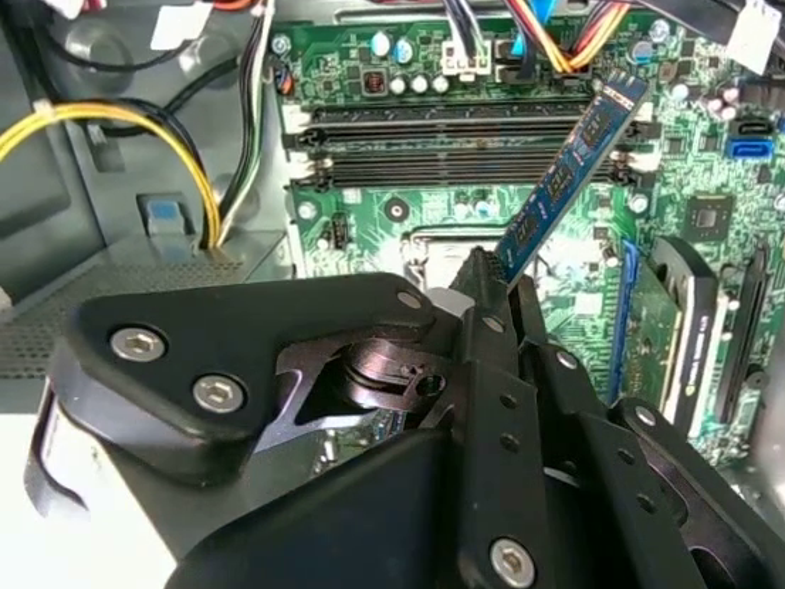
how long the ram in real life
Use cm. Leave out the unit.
6.1
